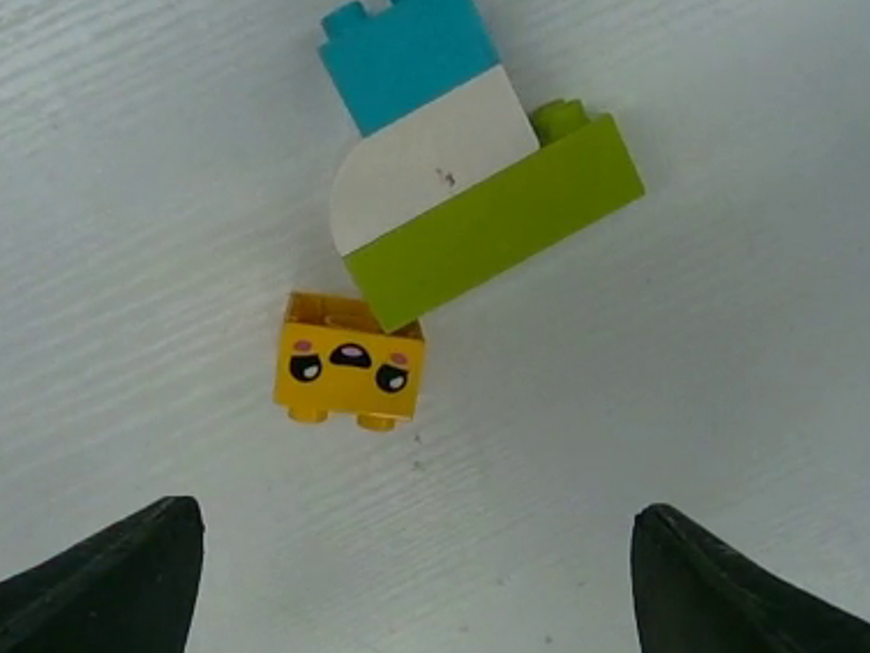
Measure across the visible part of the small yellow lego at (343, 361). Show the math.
True span ≈ 3.1 cm
Opposite edges: (280, 354), (420, 371)
Apparent span = √((420 − 280)² + (371 − 354)²) = 141 px
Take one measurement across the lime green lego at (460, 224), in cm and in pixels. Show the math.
True span ≈ 6.3 cm
Opposite edges: (357, 281), (620, 136)
Apparent span = √((620 − 357)² + (281 − 136)²) = 300 px
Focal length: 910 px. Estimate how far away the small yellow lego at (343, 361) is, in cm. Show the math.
Depth = focal length × true span ÷ apparent span = 910 × 3.1 ÷ 141 = 20.0 cm
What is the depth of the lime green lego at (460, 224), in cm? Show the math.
Depth = focal length × true span ÷ apparent span = 910 × 6.3 ÷ 300 = 19.1 cm
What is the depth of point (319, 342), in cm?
19.6
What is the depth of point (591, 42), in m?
0.210
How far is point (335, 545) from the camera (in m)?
0.246
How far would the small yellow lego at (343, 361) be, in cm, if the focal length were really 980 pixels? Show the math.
Depth = focal length × true span ÷ apparent span = 980 × 3.1 ÷ 141 = 21.5 cm
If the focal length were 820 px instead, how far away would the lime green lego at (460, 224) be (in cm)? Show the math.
Depth = focal length × true span ÷ apparent span = 820 × 6.3 ÷ 300 = 17.2 cm
